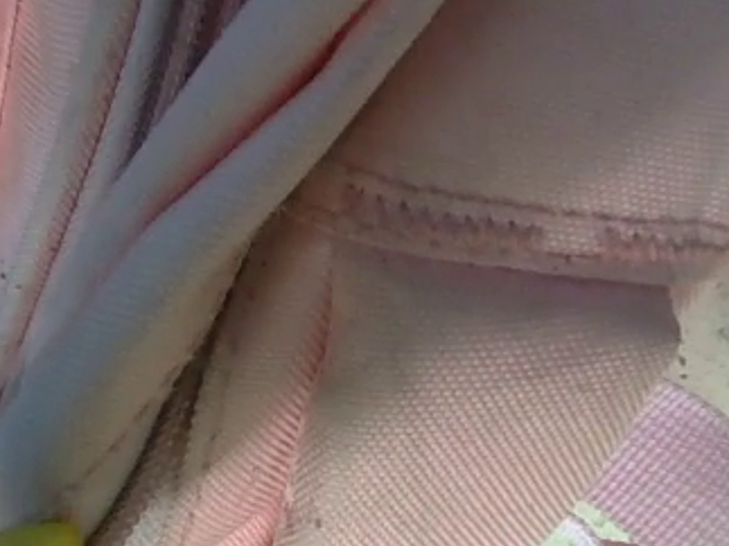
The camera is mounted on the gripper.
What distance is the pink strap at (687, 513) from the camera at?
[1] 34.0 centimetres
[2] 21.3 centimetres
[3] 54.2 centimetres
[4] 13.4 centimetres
[4] 13.4 centimetres
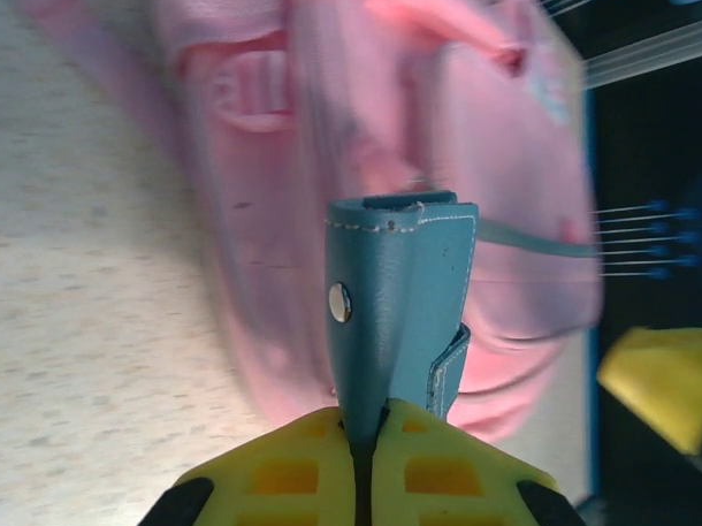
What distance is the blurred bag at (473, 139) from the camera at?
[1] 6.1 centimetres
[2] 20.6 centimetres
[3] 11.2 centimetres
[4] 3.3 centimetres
[2] 20.6 centimetres
